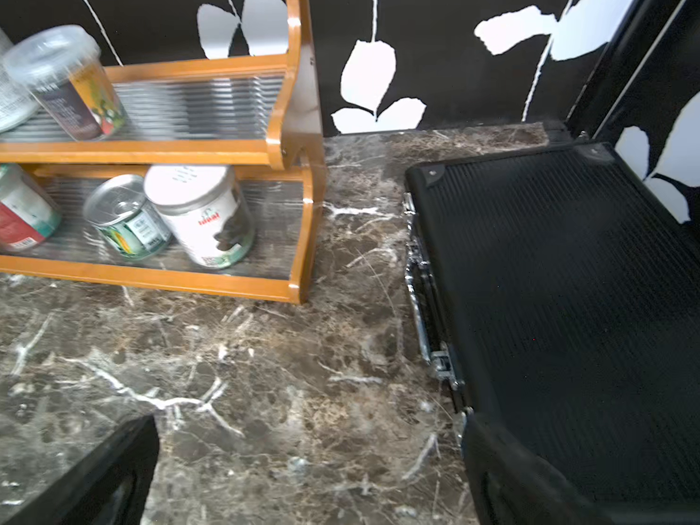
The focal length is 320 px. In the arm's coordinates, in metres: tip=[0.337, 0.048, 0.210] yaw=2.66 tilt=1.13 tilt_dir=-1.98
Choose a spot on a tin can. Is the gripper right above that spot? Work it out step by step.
Tin can: at (119, 211)
Where the gripper would land: (346, 484)
Gap right in the image ≈ -0.228 m
Gap up in the image ≈ 0.224 m
Image right, in the arm's axes = (cos(yaw), sin(yaw)) = (cos(2.66), sin(2.66)) = (-0.886, 0.463)
Image up, in the arm's axes = (-sin(yaw), cos(yaw)) = (-0.463, -0.886)
Move = gap right × image right + gap up × image up = -0.228 × (-0.886, 0.463) + 0.224 × (-0.463, -0.886) = (0.098, -0.304) m
Goal = tip + move = (0.337, 0.048) + (0.098, -0.304) = (0.435, -0.256) m
Length of the move = √(0.098² + (-0.304)²) = 0.319 m
Lined up (within 0.02 m)? 0.319 ≥ 0.02, so no
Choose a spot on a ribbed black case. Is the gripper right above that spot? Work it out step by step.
Ribbed black case: at (600, 333)
Where the gripper would land: (346, 484)
Gap right in the image ≈ 0.191 m
Gap up in the image ≈ 0.079 m
Image right, in the arm's axes = (cos(yaw), sin(yaw)) = (cos(2.66), sin(2.66)) = (-0.886, 0.463)
Image up, in the arm's axes = (-sin(yaw), cos(yaw)) = (-0.463, -0.886)
Move = gap right × image right + gap up × image up = 0.191 × (-0.886, 0.463) + 0.079 × (-0.463, -0.886) = (-0.206, 0.018) m
Goal = tip + move = (0.337, 0.048) + (-0.206, 0.018) = (0.131, 0.066) m
Length of the move = √((-0.206)² + 0.018²) = 0.207 m
Lined up (within 0.02 m)? 0.207 ≥ 0.02, so no
